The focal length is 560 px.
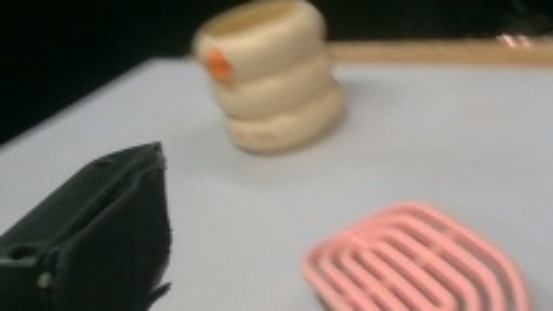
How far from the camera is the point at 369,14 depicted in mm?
1719

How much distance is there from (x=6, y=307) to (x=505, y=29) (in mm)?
2241

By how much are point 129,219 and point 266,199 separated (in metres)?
0.32

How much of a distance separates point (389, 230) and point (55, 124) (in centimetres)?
52.5

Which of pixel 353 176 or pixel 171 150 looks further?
pixel 171 150

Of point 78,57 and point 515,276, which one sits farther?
point 78,57

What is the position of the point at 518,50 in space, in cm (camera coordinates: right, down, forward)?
(23.5, -10.2, 52.0)

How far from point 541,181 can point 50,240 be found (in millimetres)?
306

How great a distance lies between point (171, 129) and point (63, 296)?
505mm

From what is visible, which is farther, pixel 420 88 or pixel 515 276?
pixel 420 88

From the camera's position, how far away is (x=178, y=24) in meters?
1.22

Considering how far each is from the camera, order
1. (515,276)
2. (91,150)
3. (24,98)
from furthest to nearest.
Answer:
(24,98) > (91,150) > (515,276)

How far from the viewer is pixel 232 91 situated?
0.43 meters

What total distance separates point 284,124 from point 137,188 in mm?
349

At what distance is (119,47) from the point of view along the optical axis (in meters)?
1.12

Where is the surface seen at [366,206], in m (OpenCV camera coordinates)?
(0.057, 0.032, 0.350)

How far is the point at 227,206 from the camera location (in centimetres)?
40.4

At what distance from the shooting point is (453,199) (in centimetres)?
32.8

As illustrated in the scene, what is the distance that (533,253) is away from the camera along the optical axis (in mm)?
270

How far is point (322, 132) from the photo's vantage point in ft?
1.49

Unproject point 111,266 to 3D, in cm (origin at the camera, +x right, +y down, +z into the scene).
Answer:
(-2.2, 1.5, 7.7)

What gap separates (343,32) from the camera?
172.6 cm

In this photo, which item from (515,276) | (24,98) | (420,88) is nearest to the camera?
(515,276)
